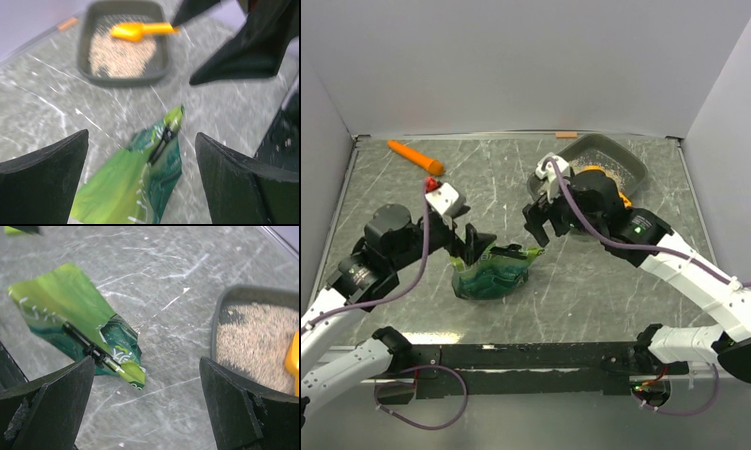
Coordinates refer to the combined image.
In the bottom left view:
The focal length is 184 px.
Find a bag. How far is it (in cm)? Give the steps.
Pixel: (70, 309)
Opposite edges: (36, 278), (128, 382)
Size in the image = √((128 − 36)² + (382 − 278)²) = 139 px
True size ≈ 21.2 cm
Distance = focal length × true size / size in the image = 184 × 21.2 / 139 = 28.1 cm
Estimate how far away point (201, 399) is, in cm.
41.3
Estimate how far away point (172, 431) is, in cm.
39.5
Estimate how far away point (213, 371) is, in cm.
11.3
